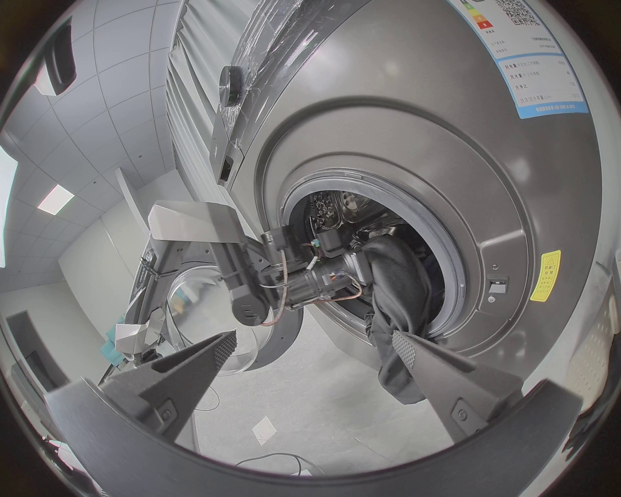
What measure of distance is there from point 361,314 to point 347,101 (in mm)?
375

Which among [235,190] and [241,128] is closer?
[241,128]

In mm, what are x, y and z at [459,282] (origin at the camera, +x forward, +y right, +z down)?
(134, 150, 35)

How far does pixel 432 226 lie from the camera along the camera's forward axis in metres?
0.128

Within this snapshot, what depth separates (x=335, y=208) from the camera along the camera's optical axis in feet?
1.951

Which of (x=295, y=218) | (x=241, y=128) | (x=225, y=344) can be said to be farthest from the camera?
(x=295, y=218)

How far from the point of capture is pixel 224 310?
1.313ft

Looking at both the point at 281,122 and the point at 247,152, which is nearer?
the point at 281,122

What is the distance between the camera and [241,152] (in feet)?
0.815

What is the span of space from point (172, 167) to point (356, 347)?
15.836ft

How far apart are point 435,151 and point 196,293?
50.3 cm

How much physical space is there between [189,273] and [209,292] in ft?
0.227

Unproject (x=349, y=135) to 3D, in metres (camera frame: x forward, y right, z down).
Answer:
(0.134, 0.035, -0.102)

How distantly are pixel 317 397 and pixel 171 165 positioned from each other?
478.0 centimetres

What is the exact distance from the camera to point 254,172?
26.6 centimetres

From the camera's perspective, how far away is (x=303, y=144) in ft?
0.572

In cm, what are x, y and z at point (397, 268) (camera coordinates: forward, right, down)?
(21.9, 12.2, 2.9)

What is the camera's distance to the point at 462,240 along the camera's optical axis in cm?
11.7

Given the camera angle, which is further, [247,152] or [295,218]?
[295,218]

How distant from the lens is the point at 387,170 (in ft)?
0.440

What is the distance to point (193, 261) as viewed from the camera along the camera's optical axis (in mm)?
349

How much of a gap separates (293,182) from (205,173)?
1.665 metres

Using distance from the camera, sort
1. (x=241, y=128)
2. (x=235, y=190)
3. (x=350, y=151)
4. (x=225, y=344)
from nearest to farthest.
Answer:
(x=225, y=344) < (x=350, y=151) < (x=241, y=128) < (x=235, y=190)
